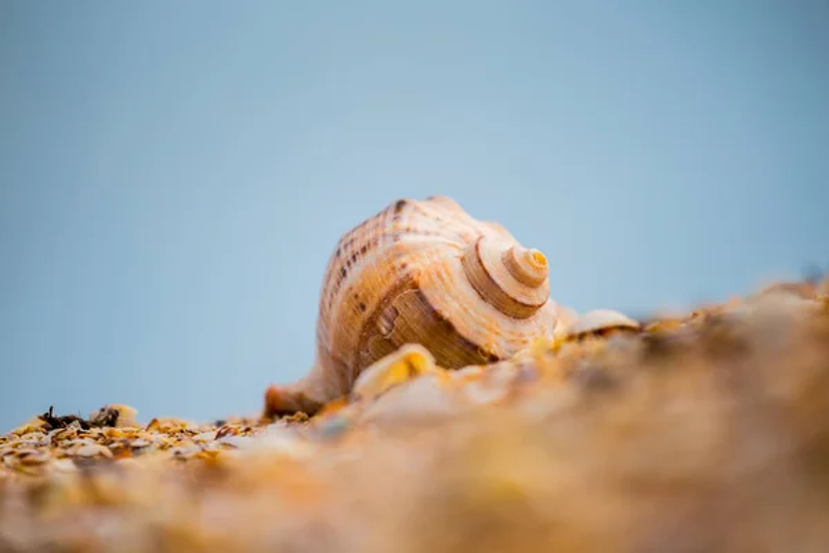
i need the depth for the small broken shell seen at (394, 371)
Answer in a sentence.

The small broken shell seen at (394, 371) has a depth from the camera of 18 cm.

